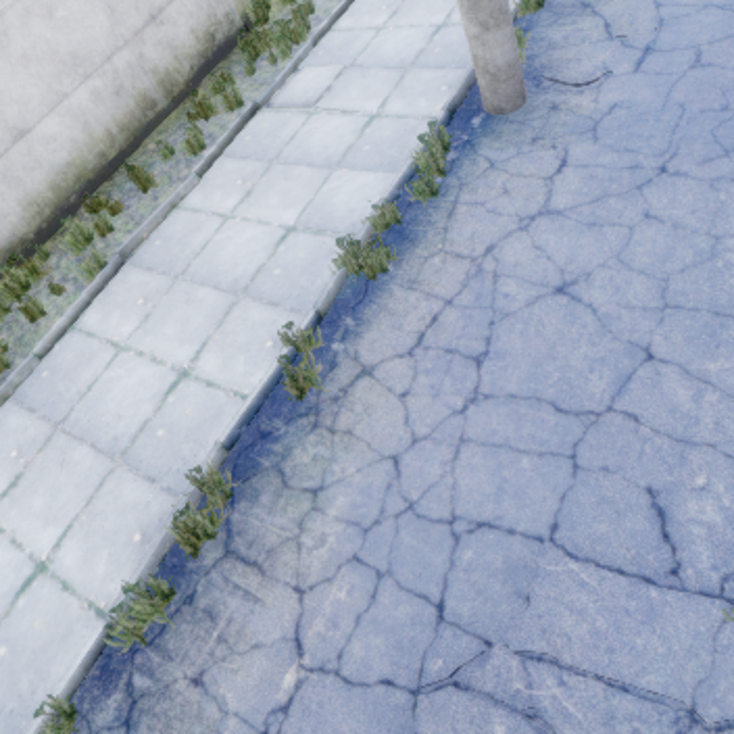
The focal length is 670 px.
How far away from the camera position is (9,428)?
6969mm

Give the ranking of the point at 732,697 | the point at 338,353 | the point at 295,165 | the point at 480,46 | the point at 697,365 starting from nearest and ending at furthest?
the point at 732,697 → the point at 697,365 → the point at 338,353 → the point at 480,46 → the point at 295,165

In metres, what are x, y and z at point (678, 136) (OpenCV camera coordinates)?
(2.93, -2.20, 6.19)

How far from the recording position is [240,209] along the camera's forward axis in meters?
7.82

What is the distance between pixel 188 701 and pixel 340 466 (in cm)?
185

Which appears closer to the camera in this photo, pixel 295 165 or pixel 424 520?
pixel 424 520

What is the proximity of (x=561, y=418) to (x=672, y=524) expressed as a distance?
966mm

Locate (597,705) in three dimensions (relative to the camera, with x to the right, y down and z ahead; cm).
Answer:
(123, 178, 410)

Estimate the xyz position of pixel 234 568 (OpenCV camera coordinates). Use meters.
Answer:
(-1.01, 1.45, 5.28)

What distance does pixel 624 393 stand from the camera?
503 centimetres

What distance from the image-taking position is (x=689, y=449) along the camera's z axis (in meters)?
4.69

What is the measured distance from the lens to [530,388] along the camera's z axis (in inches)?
208

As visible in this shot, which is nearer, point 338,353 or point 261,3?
point 338,353

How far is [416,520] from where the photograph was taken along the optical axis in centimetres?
503

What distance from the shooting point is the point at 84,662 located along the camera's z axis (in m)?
5.13

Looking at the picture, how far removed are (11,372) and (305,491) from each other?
13.8ft

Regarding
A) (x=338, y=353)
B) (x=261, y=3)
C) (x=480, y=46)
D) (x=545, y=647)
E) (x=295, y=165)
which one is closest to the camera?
(x=545, y=647)

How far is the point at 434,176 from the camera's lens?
7.00 metres

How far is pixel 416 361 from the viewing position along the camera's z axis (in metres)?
5.77

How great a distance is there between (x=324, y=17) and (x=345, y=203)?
485 cm

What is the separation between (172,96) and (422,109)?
4.42 meters

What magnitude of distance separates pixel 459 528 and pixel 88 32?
8.04 m
